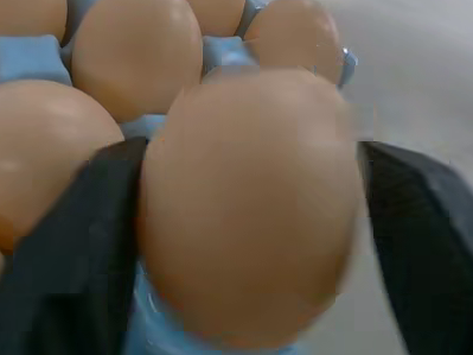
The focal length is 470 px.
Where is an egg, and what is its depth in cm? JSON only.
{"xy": [249, 200], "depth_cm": 7.3}
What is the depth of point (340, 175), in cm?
7.8
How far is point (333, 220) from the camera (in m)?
0.08
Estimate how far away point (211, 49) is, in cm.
17.5
